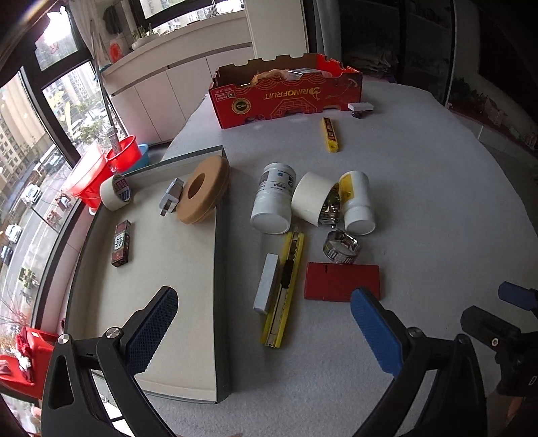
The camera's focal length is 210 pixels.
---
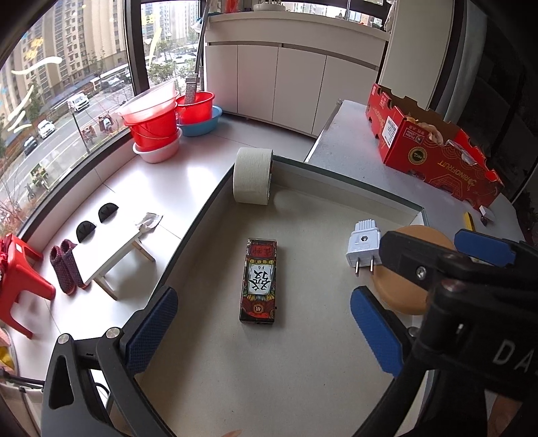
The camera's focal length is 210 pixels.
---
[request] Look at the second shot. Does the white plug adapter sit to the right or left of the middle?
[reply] right
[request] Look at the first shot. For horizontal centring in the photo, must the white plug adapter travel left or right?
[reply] right
